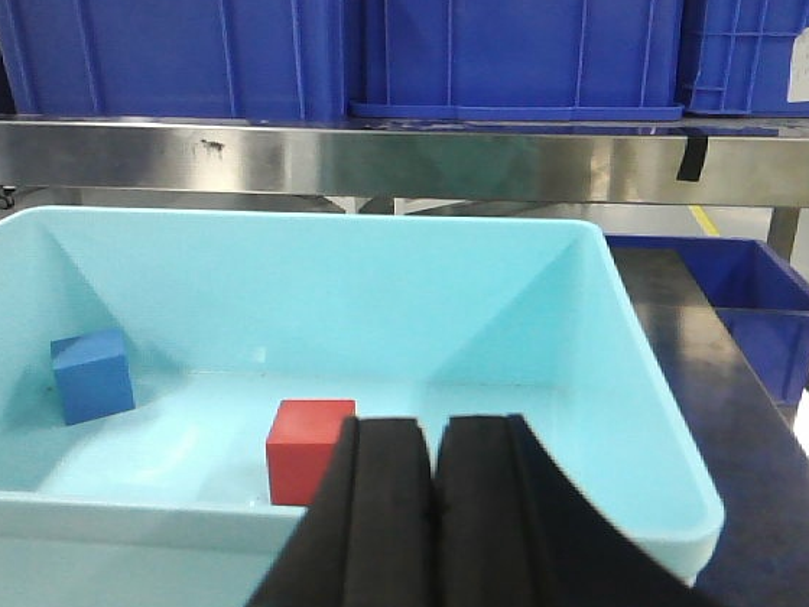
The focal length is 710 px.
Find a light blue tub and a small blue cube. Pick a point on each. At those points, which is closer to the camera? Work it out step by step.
Light blue tub: at (634, 380), depth ~ 25.5 cm
Small blue cube: at (90, 377), depth ~ 37.4 cm
Compare the depths: 25.5 < 37.4
Closer: light blue tub
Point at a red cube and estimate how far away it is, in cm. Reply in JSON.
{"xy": [305, 448], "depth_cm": 29.9}
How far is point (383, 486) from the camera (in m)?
0.094
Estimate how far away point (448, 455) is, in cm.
9.9
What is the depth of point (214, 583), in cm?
19.3
